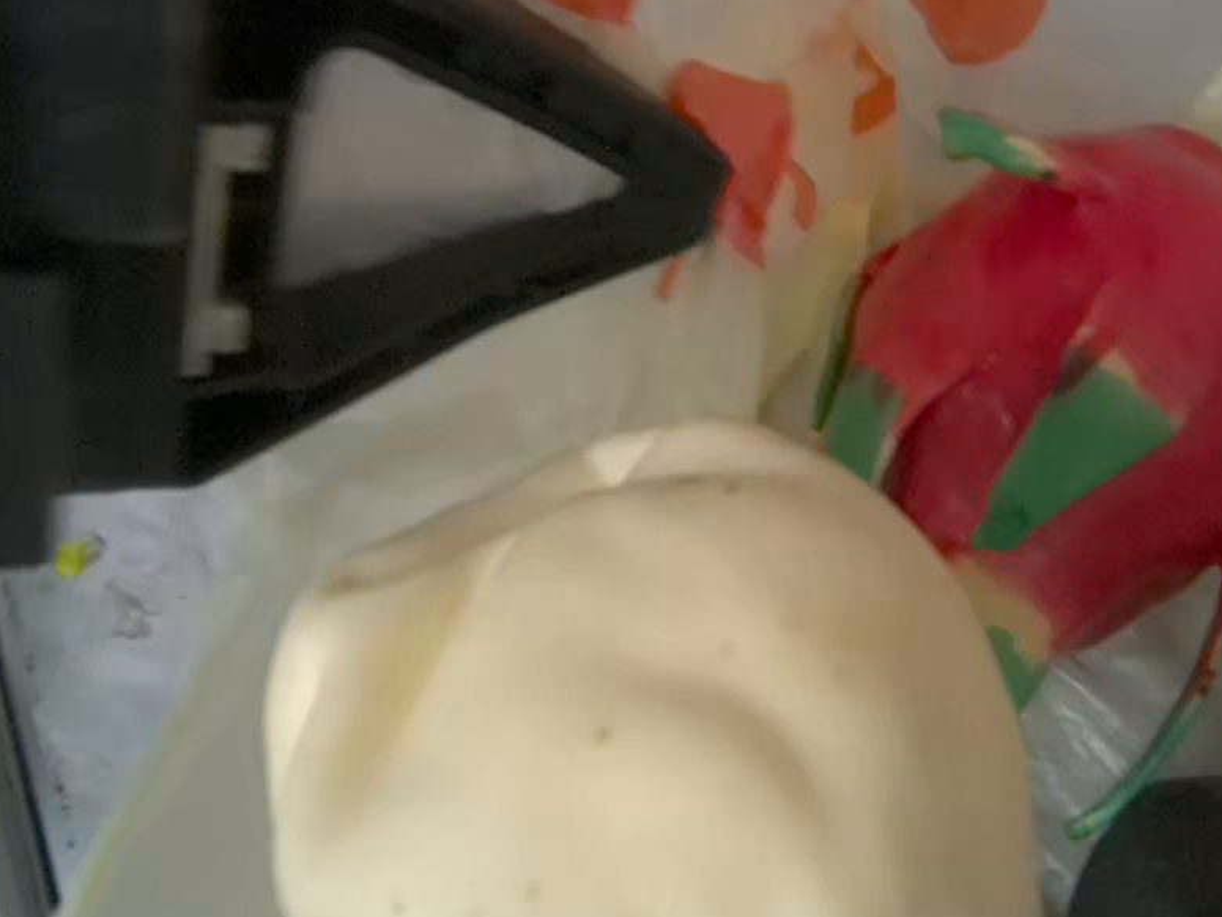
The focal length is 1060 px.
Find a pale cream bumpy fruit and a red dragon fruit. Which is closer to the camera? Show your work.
Pale cream bumpy fruit: pixel (643, 782), depth: about 6.6 cm
Red dragon fruit: pixel (1068, 356), depth: about 18.2 cm
Depths: 6.6 < 18.2
Answer: pale cream bumpy fruit
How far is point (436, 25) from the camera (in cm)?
10.6
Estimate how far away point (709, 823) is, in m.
0.065
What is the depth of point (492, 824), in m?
0.065
